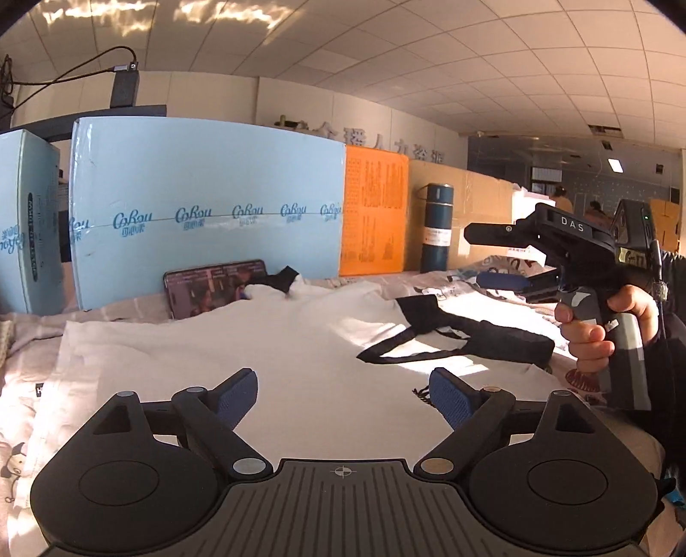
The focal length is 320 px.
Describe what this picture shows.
A gripper's two dark jaws face a white garment with black trim spread on a patterned cloth, with a phone, a dark bottle and blue, orange and brown boxes behind it, and a hand holding another gripper device at the right.

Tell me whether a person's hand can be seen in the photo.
Yes, on the right.

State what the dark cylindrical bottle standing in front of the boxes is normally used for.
Holding drinks

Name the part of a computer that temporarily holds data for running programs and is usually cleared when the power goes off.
RAM

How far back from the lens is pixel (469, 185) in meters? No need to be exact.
0.7 m.

